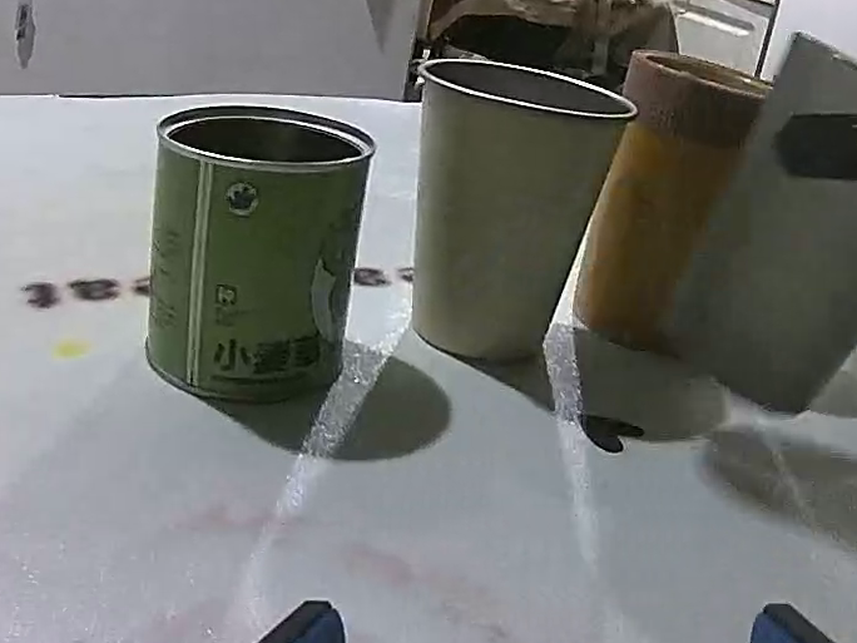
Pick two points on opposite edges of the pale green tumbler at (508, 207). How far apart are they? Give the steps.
True size ~ 6.8 cm
Edges: (417, 202), (594, 212)
Apparent size = sqrt((594 - 417)**2 + (212 - 202)**2) = 177 px
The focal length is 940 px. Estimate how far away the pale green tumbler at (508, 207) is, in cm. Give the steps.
Distance = focal length * true size / apparent size = 940 * 6.8 / 177 = 36.1 cm
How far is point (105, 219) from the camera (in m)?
0.424
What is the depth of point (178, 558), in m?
0.236
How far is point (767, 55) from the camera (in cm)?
217.5
